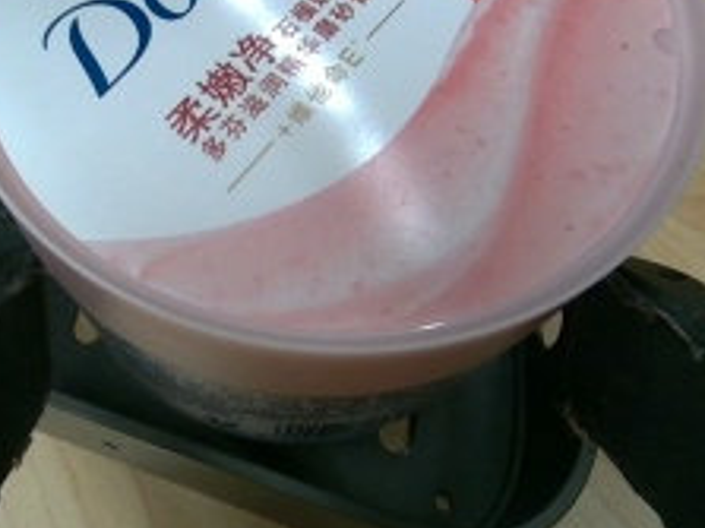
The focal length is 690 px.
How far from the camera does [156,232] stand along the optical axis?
0.06 metres

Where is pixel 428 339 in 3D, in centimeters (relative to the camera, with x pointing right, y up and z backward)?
(0.6, -0.7, -6.3)

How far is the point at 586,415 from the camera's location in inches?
3.67

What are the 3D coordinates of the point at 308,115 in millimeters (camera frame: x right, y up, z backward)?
(-5, 15, -70)

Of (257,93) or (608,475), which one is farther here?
(608,475)

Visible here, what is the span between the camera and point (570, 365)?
0.09 meters

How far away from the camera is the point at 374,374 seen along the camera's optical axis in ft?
0.22

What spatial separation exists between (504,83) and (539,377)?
11.0 centimetres

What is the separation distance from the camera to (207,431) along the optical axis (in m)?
0.16

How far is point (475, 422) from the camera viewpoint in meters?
0.17

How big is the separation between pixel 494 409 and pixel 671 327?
0.321 feet

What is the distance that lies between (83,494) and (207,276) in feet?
0.38

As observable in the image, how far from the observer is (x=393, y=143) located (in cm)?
7.0

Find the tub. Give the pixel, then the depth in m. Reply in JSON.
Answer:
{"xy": [330, 134], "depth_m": 0.070}

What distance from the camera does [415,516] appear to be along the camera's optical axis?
15.9 cm

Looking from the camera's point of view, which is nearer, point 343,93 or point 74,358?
point 343,93

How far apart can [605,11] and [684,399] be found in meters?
0.04

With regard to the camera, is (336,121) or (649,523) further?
(649,523)
